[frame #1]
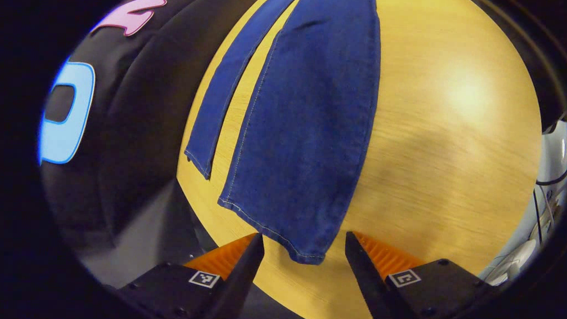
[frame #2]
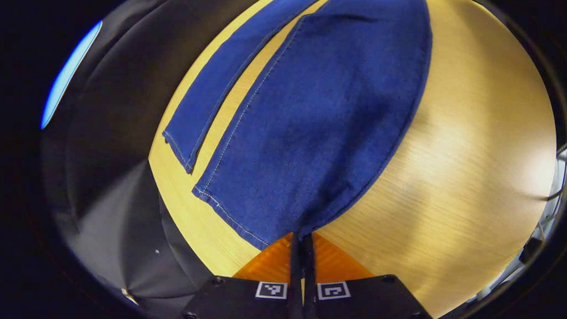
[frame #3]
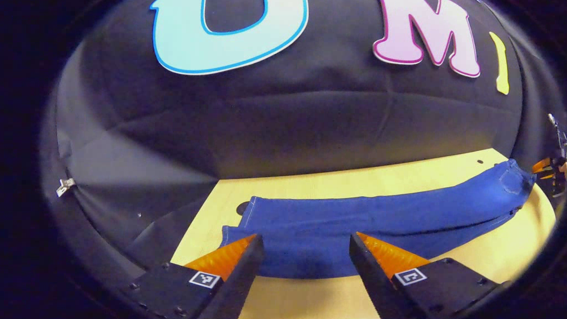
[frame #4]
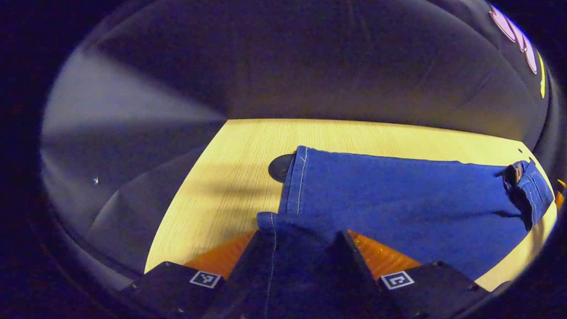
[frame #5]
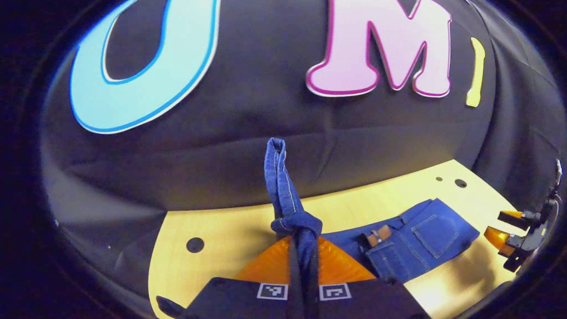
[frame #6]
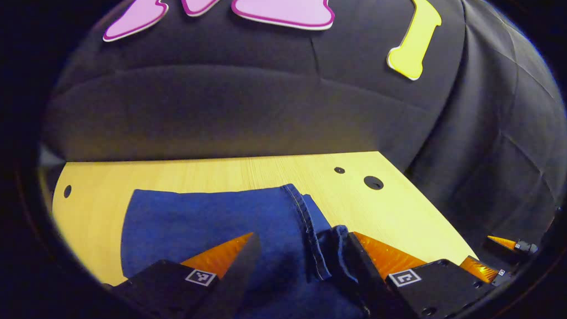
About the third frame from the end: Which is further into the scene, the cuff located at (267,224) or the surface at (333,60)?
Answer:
The surface at (333,60)
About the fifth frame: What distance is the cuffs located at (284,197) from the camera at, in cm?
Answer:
About 16.1 cm
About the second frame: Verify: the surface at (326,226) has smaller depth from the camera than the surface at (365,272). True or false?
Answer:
False
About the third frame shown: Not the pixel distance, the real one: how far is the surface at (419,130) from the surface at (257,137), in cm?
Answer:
About 40.6 cm
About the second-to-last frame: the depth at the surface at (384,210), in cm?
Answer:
About 37.3 cm
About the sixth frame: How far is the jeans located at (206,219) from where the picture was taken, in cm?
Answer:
About 23.1 cm
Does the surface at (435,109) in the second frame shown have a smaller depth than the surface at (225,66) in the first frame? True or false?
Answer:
True
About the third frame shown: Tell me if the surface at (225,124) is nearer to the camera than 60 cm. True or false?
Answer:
True
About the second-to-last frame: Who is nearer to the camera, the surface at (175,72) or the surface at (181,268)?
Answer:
The surface at (175,72)
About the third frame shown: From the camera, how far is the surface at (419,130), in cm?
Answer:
About 34.7 cm
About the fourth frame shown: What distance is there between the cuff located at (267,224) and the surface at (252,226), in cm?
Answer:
About 2.4 cm
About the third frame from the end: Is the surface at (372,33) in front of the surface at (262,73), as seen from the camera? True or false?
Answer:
True
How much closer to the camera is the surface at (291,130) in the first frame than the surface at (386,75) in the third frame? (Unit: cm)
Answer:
8.7 cm
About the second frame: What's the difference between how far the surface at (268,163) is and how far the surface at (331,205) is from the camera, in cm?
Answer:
About 3.8 cm
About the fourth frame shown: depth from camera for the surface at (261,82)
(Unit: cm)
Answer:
About 24.2 cm
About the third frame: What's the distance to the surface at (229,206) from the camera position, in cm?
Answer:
About 43.9 cm
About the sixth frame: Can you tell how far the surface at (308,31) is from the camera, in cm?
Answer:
About 19.4 cm
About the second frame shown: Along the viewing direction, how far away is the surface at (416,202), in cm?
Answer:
About 8.9 cm
